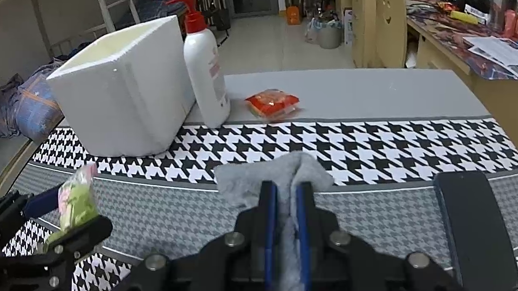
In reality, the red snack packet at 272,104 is 2.5 inches wide.
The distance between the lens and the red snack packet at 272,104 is 15.0 inches.
